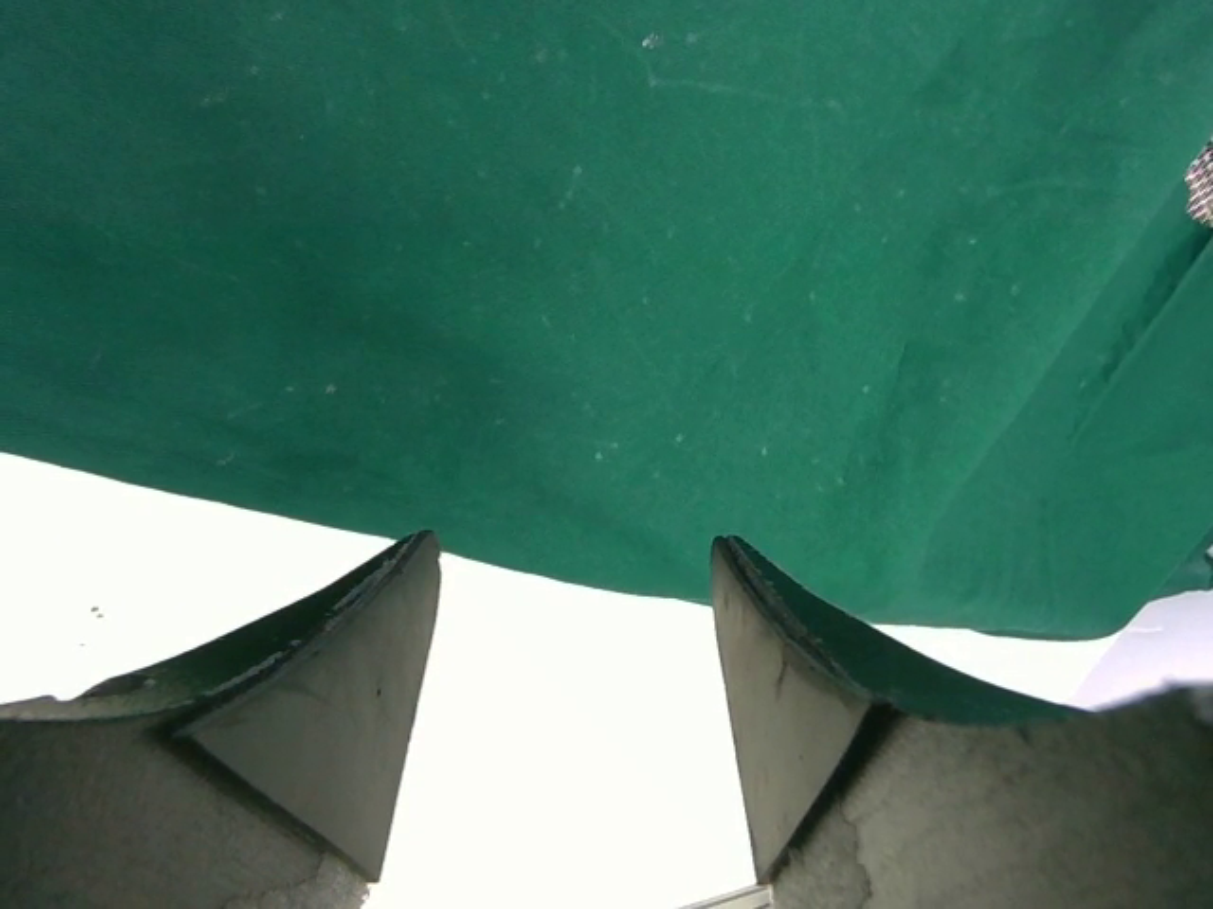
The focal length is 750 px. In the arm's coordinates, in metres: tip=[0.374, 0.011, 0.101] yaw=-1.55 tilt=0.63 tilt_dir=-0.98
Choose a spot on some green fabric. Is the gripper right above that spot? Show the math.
Green fabric: pixel (579, 288)
Going straight down, the gripper lands at: (443, 397)
Gap right in the picture ≈ 0.041 m
Gap up in the picture ≈ 0.026 m
Picture right, in the arm's axes = (cos(yaw), sin(yaw)) = (cos(-1.55), sin(-1.55)) = (0.021, -1.000)
Picture up, in the arm's axes = (-sin(yaw), cos(yaw)) = (1.000, 0.021)
Move = gap right · picture right + gap up · picture up = 0.041 · (0.021, -1.000) + 0.026 · (1.000, 0.021) = (0.027, -0.040) m
Target = tip + move = (0.374, 0.011) + (0.027, -0.040) = (0.401, -0.029) m
Distance to move = √(0.027² + (-0.040)²) = 0.048 m
Lined up (within 0.02 m)? 0.048 ≥ 0.02, so no
